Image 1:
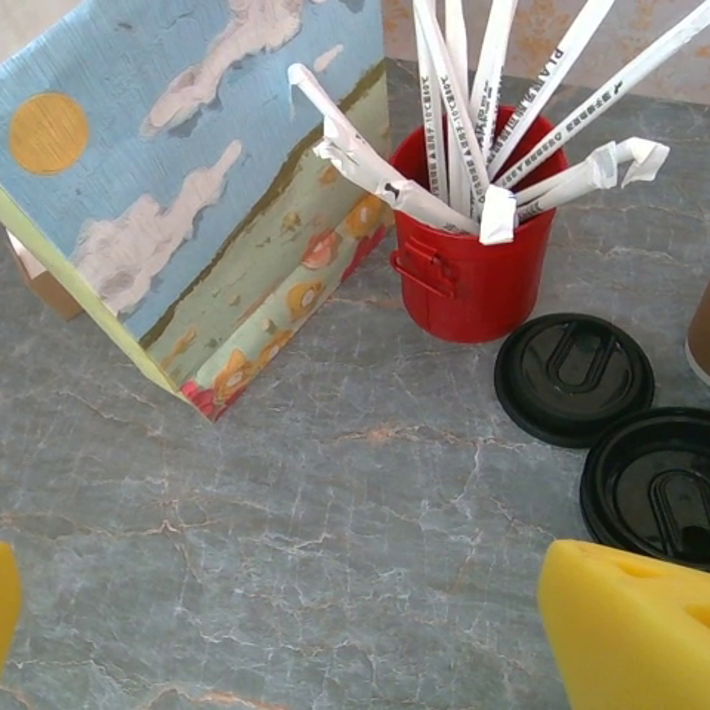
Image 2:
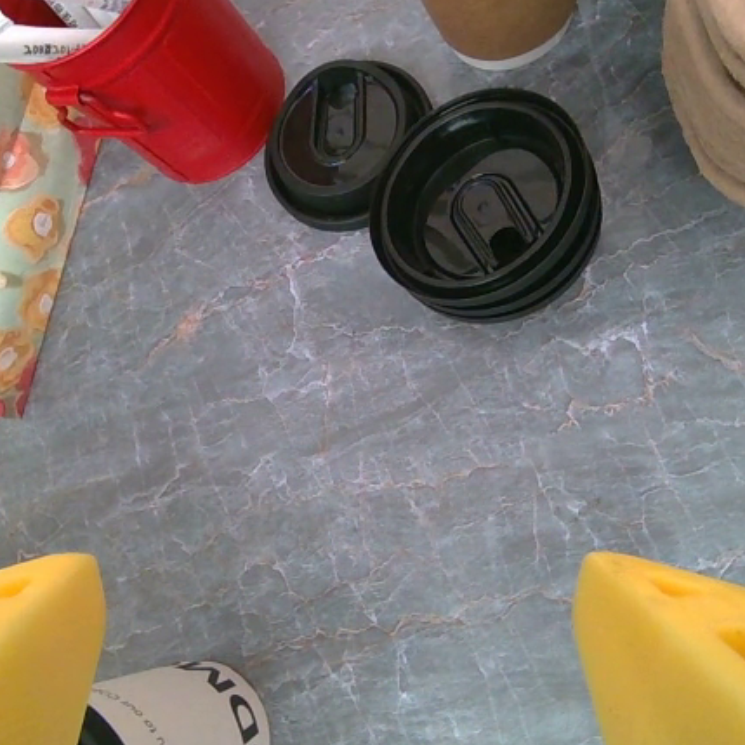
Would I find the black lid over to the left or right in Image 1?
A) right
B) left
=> A)
